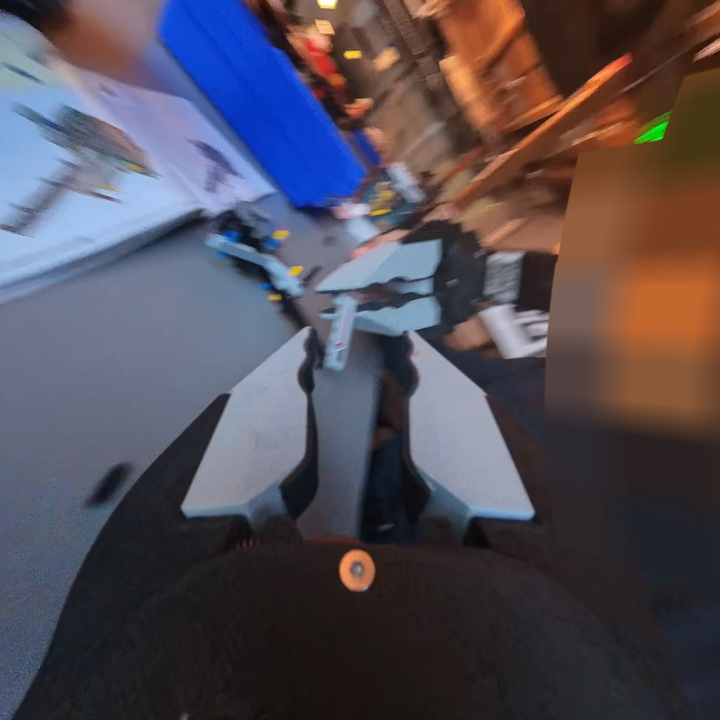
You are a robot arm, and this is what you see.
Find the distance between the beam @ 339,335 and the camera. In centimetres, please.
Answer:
~16.7 cm.
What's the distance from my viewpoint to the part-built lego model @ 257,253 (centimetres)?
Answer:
~24.6 cm.
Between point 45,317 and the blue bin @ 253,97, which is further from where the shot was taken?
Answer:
The blue bin @ 253,97.
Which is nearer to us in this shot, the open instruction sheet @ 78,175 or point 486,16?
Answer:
The open instruction sheet @ 78,175.
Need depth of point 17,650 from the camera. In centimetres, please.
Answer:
~8.7 cm.
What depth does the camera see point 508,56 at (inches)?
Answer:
~161.5 in.
